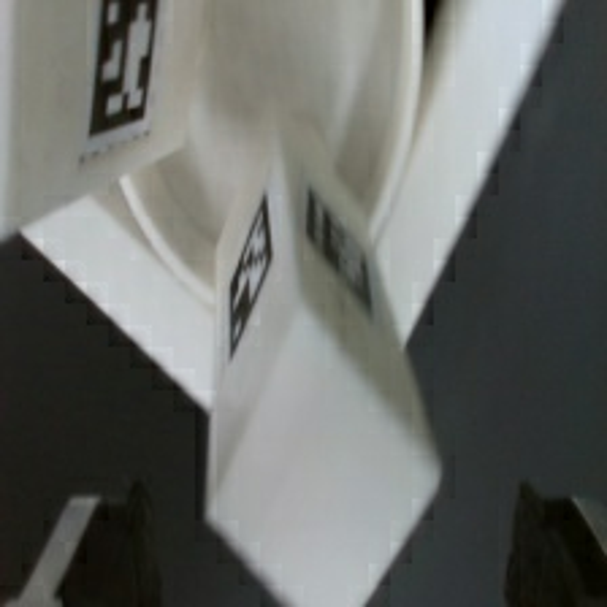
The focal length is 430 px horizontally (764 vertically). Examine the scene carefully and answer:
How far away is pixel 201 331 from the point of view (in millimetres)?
153

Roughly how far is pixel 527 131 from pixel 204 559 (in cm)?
18.3

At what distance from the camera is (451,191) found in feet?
0.449

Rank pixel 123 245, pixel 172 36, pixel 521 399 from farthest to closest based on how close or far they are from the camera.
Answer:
pixel 521 399
pixel 123 245
pixel 172 36

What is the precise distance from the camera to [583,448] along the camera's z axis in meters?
0.194

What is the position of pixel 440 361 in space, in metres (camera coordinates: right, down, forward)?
(0.058, 0.015, 0.186)

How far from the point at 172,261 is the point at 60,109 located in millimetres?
62

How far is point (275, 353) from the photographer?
8.3cm

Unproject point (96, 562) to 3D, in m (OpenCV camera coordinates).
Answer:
(-0.035, 0.025, 0.072)

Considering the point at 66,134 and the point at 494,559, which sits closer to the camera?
the point at 66,134

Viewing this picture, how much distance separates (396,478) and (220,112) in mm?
101

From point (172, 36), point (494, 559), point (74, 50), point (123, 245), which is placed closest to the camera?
point (74, 50)

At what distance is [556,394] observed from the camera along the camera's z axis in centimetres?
18.8

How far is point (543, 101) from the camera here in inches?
6.21

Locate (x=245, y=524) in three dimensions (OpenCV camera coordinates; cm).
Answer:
(-1.3, 2.7, 9.1)

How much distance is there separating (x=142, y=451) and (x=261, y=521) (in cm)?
13.3

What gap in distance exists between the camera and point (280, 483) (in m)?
0.089

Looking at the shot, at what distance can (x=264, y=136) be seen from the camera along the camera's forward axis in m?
0.131

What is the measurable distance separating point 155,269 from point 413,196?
0.088 m

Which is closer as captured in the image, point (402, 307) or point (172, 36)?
point (172, 36)

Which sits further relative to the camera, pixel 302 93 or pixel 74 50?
pixel 302 93

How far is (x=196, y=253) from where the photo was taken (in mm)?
153
